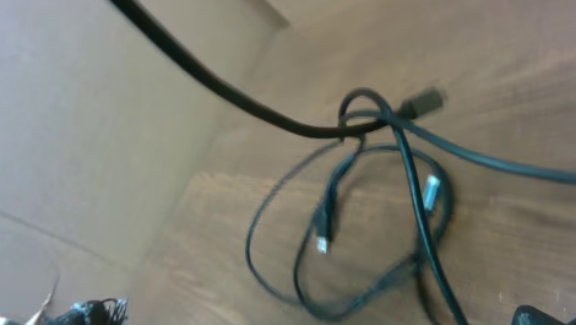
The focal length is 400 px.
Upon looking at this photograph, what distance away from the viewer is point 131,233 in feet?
2.587

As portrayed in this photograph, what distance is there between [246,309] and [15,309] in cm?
51.1

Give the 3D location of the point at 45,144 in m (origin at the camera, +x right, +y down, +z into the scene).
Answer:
(-0.420, -0.031, 0.723)

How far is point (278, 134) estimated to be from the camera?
2.001 feet

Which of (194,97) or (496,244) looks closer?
(496,244)

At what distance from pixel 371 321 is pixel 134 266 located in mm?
627

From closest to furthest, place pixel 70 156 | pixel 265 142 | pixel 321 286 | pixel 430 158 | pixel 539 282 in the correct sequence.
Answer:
1. pixel 539 282
2. pixel 430 158
3. pixel 321 286
4. pixel 265 142
5. pixel 70 156

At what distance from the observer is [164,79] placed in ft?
2.693

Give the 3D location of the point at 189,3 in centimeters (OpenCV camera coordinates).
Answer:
(-20.1, -32.7, 84.5)

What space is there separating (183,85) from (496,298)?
2.436ft

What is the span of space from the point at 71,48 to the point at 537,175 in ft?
2.518

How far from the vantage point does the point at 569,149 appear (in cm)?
23.3

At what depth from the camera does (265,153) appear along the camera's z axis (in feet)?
1.993

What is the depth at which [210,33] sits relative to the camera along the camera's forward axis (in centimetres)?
86.7

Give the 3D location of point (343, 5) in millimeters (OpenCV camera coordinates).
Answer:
(96, -268, 685)

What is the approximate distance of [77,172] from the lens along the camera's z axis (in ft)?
2.450

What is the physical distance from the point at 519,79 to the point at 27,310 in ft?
2.673

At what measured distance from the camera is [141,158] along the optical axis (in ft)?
2.622

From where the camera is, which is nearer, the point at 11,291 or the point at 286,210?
the point at 286,210

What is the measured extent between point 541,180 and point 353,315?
0.540 feet

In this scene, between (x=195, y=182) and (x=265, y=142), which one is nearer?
(x=265, y=142)

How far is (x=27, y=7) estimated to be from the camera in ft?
2.330

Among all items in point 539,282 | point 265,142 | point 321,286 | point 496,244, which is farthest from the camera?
point 265,142
